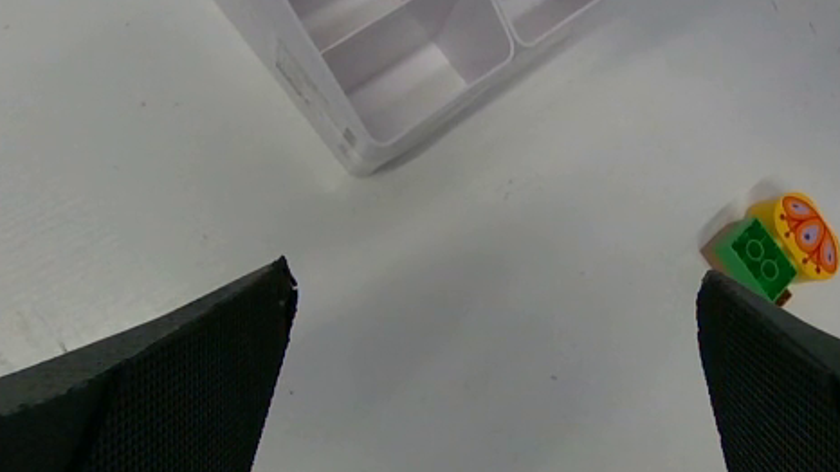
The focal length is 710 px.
[request] Turning the camera which way, left or right, would succeed in moving the small green brick near 750,256 toward the centre of the frame?
[reply] right
[request] If the small green brick near 750,256 slid straight away from the gripper, which way would it move across this image, left or right?
[reply] right
